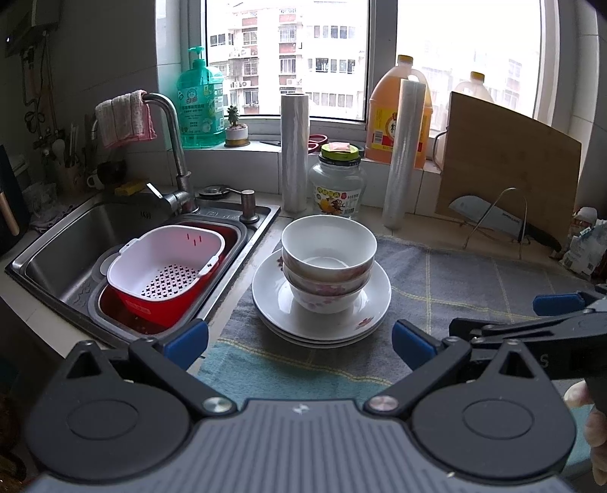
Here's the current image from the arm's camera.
Input: Find out if the red basin near (163,265) is farther than 52 inches from the camera
Output: no
Input: From where the camera is, is the steel sink near (68,242) the more distant one compared to point (361,321)?
Output: yes
Input: If you measured straight from the steel sink near (68,242) to point (136,259) with a ruler, what would you get? Answer in inches.
Output: 14 inches
Input: How far from the camera would you say point (136,259) is? Answer in inches.
Output: 19 inches
Input: Not the pixel distance, the real one: how far is the red basin near (163,265) from point (77,207)? Answer in inches.
Output: 17 inches
Input: camera to point (176,99) distance pls
Answer in inches.
Output: 24 inches
Input: What's the distance from my viewpoint to point (102,201)? Answer in inches.
Output: 28 inches
